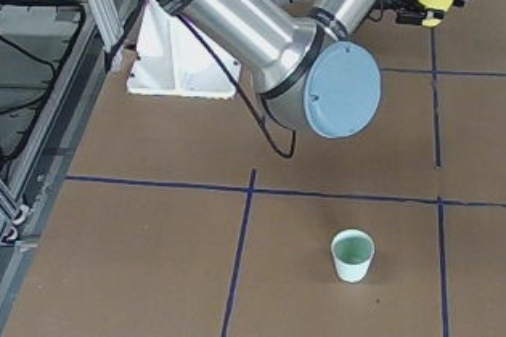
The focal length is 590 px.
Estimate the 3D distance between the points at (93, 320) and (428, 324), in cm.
60.9
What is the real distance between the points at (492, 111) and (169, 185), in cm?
75.6
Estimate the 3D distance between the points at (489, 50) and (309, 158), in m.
0.576
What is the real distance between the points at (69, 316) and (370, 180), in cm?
64.6
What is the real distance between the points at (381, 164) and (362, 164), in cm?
4.2
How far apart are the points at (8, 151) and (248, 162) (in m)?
1.408
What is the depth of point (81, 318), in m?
1.086
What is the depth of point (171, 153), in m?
1.310
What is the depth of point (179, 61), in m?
1.369
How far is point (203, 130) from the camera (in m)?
1.346
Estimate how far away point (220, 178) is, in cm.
126.9
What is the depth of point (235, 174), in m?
1.274
